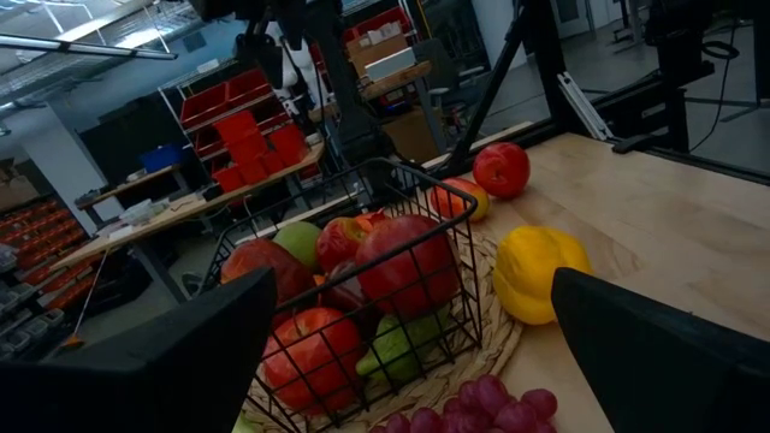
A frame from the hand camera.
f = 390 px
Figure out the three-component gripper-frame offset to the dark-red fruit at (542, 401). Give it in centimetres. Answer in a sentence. To land the fingertips on the dark-red fruit at (542, 401), translate the gripper 8.2 cm to the right, 12.6 cm down and 8.6 cm forward.
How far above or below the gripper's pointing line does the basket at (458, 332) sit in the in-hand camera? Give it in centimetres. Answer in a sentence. From the hand camera's perspective, the basket at (458, 332) is offset from the gripper centerline by 15.3 cm down.
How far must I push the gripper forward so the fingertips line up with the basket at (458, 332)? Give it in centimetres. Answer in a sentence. Counting only the direction the gripper points, the basket at (458, 332) is ahead of the jaw tips by 19.0 cm.
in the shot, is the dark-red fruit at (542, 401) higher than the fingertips No.
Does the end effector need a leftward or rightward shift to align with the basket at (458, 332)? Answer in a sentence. For alignment with the basket at (458, 332), the direction of travel is right.
